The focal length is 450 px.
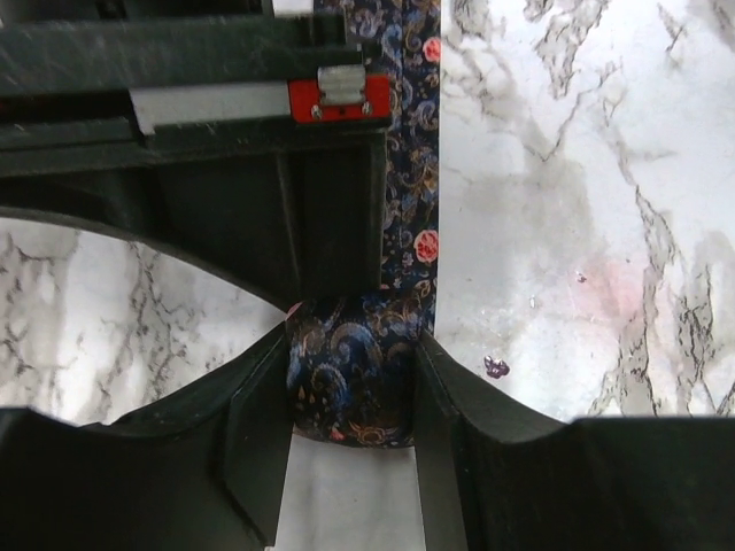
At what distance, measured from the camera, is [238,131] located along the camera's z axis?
3.47 inches

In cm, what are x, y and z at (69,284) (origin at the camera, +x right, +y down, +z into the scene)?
(-11.3, 0.1, 16.8)

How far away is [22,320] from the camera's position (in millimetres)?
164

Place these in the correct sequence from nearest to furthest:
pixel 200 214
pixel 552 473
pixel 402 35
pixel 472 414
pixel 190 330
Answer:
pixel 552 473 < pixel 472 414 < pixel 200 214 < pixel 190 330 < pixel 402 35

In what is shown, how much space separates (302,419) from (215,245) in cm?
5.5

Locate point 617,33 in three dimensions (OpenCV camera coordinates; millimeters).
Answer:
(113, -114, 204)

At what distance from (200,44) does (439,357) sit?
81mm

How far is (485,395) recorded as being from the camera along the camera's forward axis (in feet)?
0.280

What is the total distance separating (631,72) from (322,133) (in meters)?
0.178

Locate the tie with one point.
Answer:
[416, 219]

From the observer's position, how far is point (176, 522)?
0.059 m

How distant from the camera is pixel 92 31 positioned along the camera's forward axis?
74mm

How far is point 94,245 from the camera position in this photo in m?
0.172

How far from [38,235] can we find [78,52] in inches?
5.01

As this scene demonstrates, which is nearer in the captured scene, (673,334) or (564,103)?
(673,334)

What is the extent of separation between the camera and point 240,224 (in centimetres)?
11.9

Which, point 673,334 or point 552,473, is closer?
point 552,473

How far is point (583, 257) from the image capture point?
177mm
